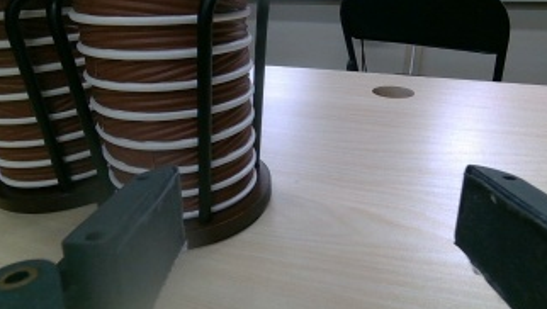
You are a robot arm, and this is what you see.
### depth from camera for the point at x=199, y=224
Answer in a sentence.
The distance between the camera and the point at x=199, y=224 comes out to 20.1 centimetres.

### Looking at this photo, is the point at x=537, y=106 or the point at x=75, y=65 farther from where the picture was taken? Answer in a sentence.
Between the point at x=537, y=106 and the point at x=75, y=65, the object deeper in the scene is the point at x=537, y=106.

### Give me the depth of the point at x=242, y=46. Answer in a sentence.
The point at x=242, y=46 lies at roughly 18.7 centimetres from the camera.

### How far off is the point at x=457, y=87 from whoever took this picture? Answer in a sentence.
In camera coordinates, the point at x=457, y=87 has a depth of 45.5 centimetres.

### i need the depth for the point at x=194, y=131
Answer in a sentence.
The point at x=194, y=131 is at a depth of 18.4 centimetres.

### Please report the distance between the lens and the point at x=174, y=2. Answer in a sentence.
Looking through the camera, the point at x=174, y=2 is about 15.8 centimetres away.

